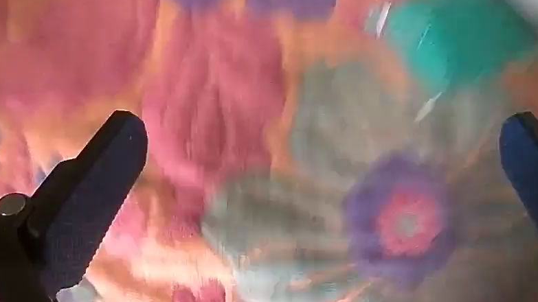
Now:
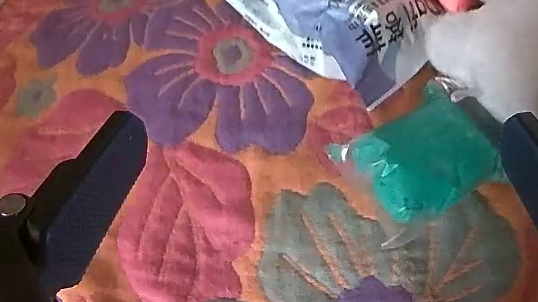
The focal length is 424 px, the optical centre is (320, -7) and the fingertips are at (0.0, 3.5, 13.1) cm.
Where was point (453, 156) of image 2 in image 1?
[481, 38]
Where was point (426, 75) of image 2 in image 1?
out of view
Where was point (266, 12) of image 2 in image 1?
out of view
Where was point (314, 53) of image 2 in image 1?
out of view
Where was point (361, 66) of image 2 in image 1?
out of view
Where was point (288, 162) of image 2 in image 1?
[320, 33]
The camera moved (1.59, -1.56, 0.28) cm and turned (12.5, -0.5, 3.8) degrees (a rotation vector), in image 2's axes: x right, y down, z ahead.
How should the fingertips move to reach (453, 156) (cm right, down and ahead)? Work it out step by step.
Same point in image 1: (481, 38)
Lens distortion: large, but it has little effect on this depth
Corrected for the turn = (481, 38) rotated by (-12.5, 0.5, -3.8) degrees = (499, 124)
Disparity in x = 499 - 453 = 46 px
Pixels from centre = 499 - 320 = 179 px
Depth = (focal length * move right - pixels from centre * move ahead) / disparity = (424 * 1.59 - 179 * 0.28) / 46 = (674.16 - 50.12) / 46 = 624.04 / 46 = 13.6 cm
Right of the camera ~ 4.7 cm
Down from the camera ~ 5.7 cm
From the fingertips = (right, down, depth) - fingertips = (4.7, 5.7, 13.6) - (0.0, 3.5, 13.1) = (4.7, 2.2, 0.5) cm
Would the fingertips close on that exact spot? no
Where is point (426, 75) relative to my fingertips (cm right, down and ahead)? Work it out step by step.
Same point in image 1: out of view, so can't triangulate
Estimated depth ~ 19.3 cm
Right of the camera ~ 5.0 cm
Down from the camera ~ 3.8 cm
From the fingertips = (right, down, depth) - fingertips = (5.0, 3.8, 19.3) - (0.0, 3.5, 13.1) = (5.0, 0.3, 6.2) cm
Would the fingertips close on that exact spot? no
